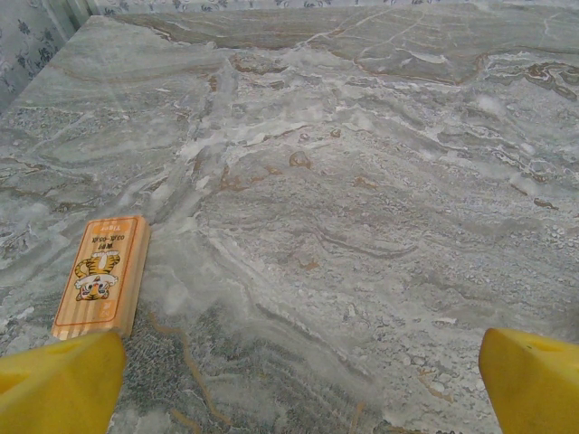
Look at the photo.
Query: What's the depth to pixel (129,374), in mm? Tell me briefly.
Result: About 149 mm.
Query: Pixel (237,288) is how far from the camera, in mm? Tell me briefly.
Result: It's about 170 mm away.
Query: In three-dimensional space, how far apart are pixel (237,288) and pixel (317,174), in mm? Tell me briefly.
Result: approx 85 mm
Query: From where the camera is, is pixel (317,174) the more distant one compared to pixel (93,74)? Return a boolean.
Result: False
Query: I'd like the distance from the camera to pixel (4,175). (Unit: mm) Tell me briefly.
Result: 230 mm or so.
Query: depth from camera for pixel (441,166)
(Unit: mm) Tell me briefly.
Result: That's 212 mm.
